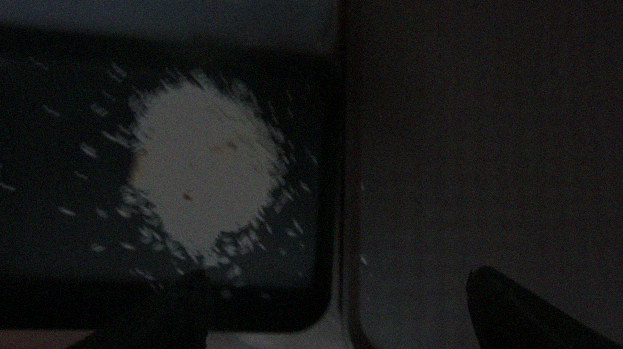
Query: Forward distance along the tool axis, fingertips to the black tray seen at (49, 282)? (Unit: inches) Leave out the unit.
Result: 4.5
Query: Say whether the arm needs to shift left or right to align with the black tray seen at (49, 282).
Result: left
